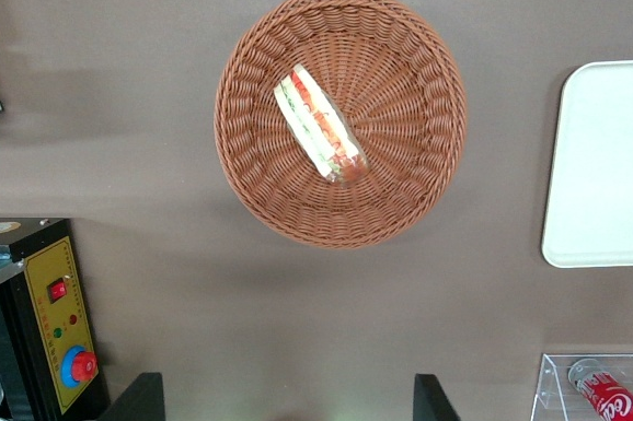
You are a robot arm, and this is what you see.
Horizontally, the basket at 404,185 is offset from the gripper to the right.
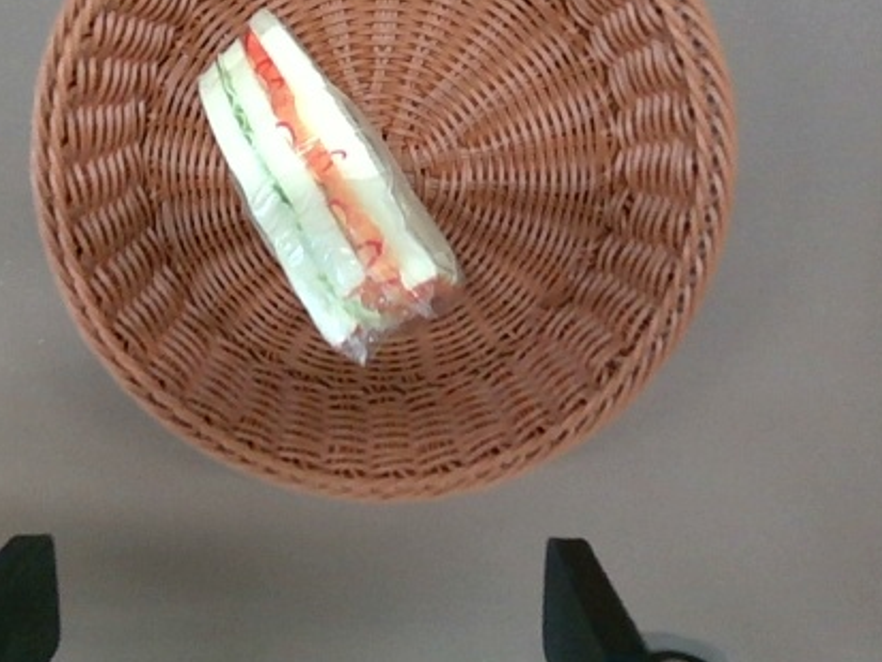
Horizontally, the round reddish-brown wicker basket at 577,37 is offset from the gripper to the right.
